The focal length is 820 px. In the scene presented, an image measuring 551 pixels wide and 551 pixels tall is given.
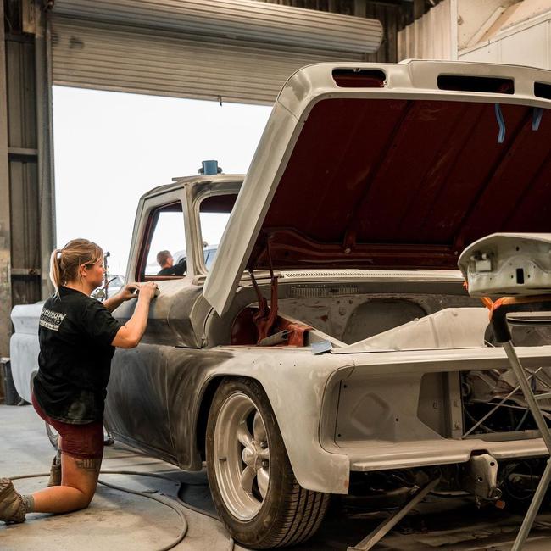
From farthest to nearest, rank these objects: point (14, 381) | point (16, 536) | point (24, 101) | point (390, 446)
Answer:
point (24, 101) > point (14, 381) > point (16, 536) > point (390, 446)

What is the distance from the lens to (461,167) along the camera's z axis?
407cm

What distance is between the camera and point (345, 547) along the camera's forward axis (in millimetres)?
3453

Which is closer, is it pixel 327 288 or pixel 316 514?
pixel 316 514

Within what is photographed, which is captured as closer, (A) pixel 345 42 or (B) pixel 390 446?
(B) pixel 390 446

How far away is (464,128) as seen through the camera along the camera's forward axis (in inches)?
149

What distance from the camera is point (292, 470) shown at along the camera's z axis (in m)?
3.13

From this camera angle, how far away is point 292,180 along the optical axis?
148 inches

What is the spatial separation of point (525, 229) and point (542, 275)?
2669 millimetres

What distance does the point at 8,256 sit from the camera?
10562 millimetres

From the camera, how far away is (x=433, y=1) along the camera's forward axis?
13.2 metres

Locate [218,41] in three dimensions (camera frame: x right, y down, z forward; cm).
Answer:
(-86, -353, 1236)

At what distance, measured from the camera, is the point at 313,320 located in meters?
4.20

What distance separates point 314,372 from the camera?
2959 mm

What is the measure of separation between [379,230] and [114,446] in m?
3.10

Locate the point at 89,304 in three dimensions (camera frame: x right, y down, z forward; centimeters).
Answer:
(-93, 15, 408)

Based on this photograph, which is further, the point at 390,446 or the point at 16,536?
the point at 16,536

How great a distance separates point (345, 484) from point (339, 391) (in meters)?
0.35

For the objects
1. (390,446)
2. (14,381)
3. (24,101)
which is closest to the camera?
(390,446)

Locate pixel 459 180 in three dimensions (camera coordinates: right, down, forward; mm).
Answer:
(931, -484, 4148)

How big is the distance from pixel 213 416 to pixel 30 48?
9.08 m

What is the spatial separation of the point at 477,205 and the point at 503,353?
138 centimetres

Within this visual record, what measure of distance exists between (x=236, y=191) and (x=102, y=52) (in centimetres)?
774
